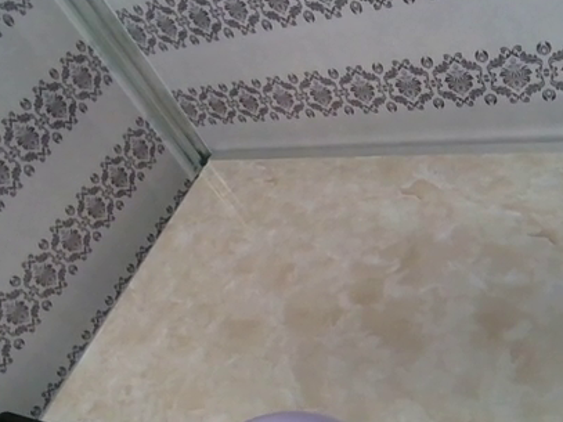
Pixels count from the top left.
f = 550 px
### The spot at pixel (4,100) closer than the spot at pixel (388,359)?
no

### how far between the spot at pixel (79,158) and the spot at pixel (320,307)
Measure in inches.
16.2 in

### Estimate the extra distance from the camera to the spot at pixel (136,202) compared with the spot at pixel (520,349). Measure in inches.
15.7 in

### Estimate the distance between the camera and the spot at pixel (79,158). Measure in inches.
30.1 in

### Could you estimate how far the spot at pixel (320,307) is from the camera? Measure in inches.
22.4 in

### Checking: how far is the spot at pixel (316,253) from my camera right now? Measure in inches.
24.6 in

